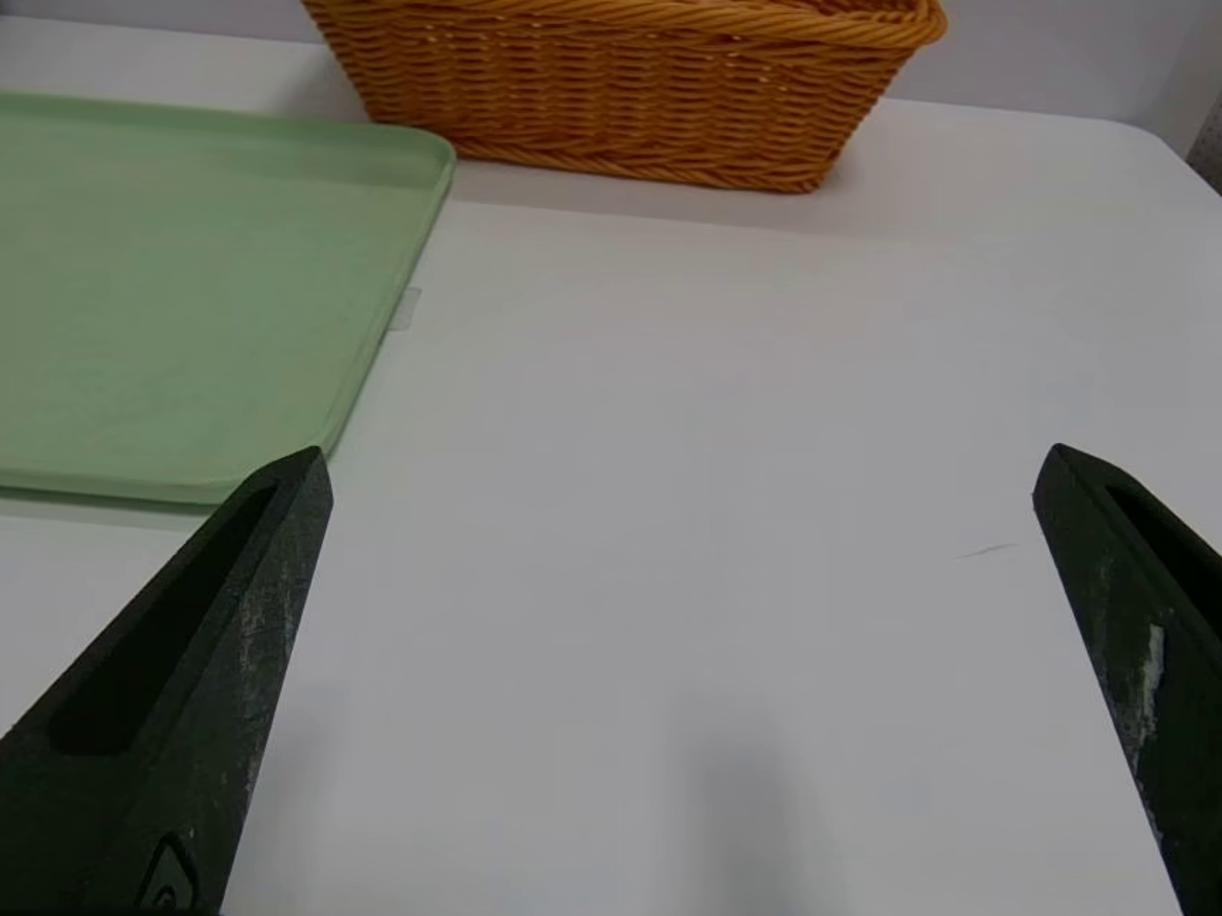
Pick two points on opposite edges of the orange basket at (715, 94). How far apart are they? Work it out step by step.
Actual size ≈ 23.7 cm
Opposite edges: (361, 96), (878, 96)
Apparent size = 878 - 361 = 517 px
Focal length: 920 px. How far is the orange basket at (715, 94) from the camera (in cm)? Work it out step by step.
Distance = focal length * actual size / apparent size = 920 * 23.7 / 517 = 42.2 cm
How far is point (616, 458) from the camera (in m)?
0.29
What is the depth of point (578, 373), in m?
0.32
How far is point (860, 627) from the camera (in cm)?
24.2
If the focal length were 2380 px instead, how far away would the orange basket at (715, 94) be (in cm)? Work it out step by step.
Distance = focal length * actual size / apparent size = 2380 * 23.7 / 517 = 109.1 cm
